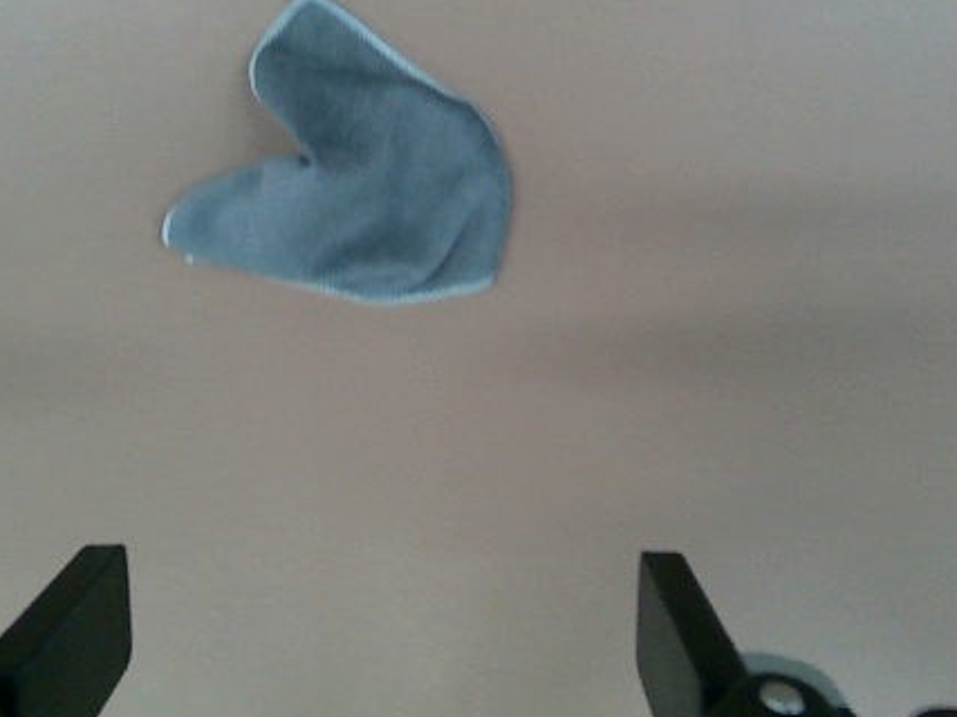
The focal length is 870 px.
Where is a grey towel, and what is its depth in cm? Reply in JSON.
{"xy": [386, 213], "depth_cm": 53.5}
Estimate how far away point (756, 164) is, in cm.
54.7
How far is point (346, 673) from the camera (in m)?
0.631
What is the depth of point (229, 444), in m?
0.583
